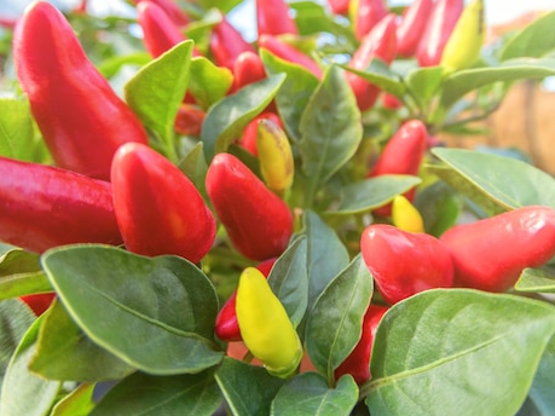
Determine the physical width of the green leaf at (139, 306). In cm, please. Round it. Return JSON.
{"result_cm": 2}
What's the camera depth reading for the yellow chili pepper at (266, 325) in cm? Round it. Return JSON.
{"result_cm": 13}
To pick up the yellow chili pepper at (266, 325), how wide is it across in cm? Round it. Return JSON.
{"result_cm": 1}
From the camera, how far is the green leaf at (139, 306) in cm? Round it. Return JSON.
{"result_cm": 13}
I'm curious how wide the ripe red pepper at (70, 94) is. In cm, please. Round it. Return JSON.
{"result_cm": 2}
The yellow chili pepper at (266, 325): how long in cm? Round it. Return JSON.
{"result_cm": 2}
